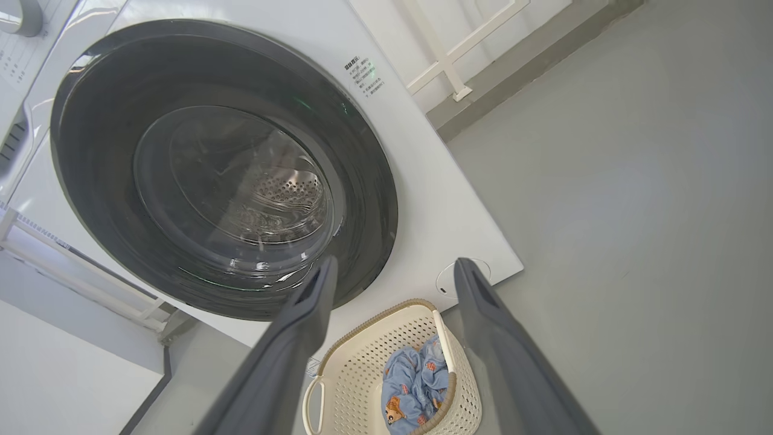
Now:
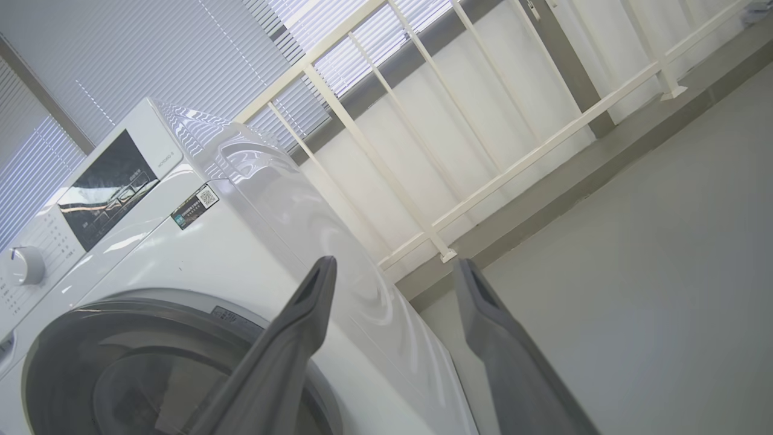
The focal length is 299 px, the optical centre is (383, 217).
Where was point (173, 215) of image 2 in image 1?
out of view
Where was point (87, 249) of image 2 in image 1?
out of view
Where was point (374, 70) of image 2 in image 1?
out of view
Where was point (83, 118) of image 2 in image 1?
out of view
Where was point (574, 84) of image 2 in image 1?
out of view
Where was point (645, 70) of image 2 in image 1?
out of view
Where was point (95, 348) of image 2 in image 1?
[135, 95]
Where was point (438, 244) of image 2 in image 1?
[452, 80]
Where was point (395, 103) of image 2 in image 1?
out of view
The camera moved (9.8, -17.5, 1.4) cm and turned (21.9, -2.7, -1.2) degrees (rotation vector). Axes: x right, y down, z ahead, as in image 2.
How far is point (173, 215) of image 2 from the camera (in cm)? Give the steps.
Match in image 1: out of view, so can't triangulate
Estimated depth ≈ 35.5 cm
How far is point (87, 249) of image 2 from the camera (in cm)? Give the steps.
Match in image 1: out of view, so can't triangulate
Estimated depth ≈ 36.6 cm
